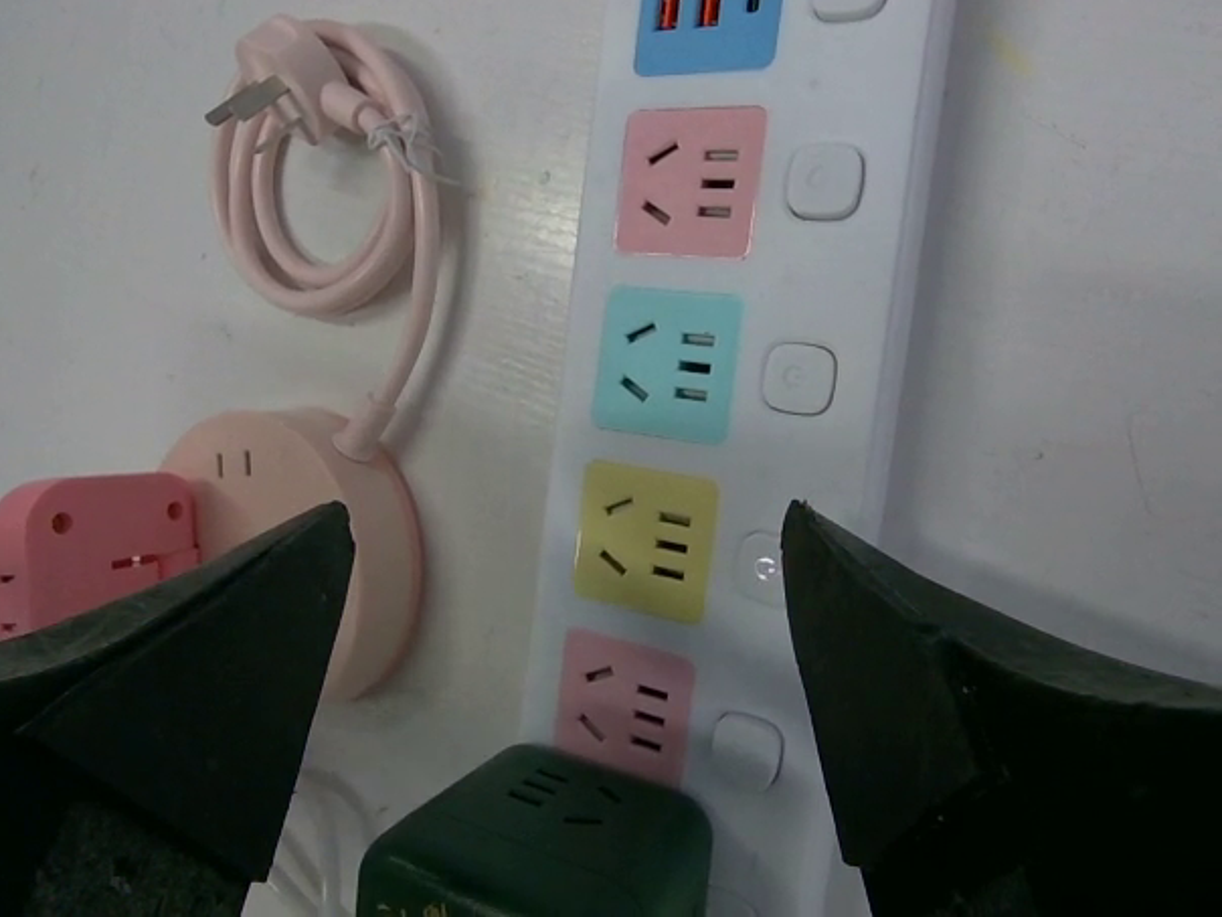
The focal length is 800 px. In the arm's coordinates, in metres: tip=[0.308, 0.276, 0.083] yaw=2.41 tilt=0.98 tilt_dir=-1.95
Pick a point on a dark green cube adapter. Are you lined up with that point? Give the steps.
Dark green cube adapter: at (545, 835)
Spot straight below the gripper: (653, 508)
Error right in the picture ≈ -0.008 m
Error up in the picture ≈ -0.062 m
Picture right, in the arm's axes = (cos(yaw), sin(yaw)) = (cos(2.41), sin(2.41)) = (-0.744, 0.668)
Picture up, in the arm's axes = (-sin(yaw), cos(yaw)) = (-0.668, -0.744)
Move = error right × picture right + error up × picture up = -0.008 × (-0.744, 0.668) + (-0.062) × (-0.668, -0.744) = (0.047, 0.041) m
Target = tip + move = (0.308, 0.276) + (0.047, 0.041) = (0.355, 0.317) m
Distance to move = √(0.047² + 0.041²) = 0.062 m
Lined up (within 0.02 m)? 0.062 ≥ 0.02, so no
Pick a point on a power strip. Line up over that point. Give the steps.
Power strip: at (761, 158)
Spot straight below the gripper: (653, 508)
Error right in the picture ≈ 0.027 m
Error up in the picture ≈ 0.078 m
Picture right, in the arm's axes = (cos(yaw), sin(yaw)) = (cos(2.41), sin(2.41)) = (-0.744, 0.668)
Picture up, in the arm's axes = (-sin(yaw), cos(yaw)) = (-0.668, -0.744)
Move = error right × picture right + error up × picture up = 0.027 × (-0.744, 0.668) + 0.078 × (-0.668, -0.744) = (-0.072, -0.040) m
Target = tip + move = (0.308, 0.276) + (-0.072, -0.040) = (0.236, 0.236) m
Distance to move = √((-0.072)² + (-0.040)²) = 0.082 m
Lined up already (within 0.02 m)? 0.082 ≥ 0.02, so no
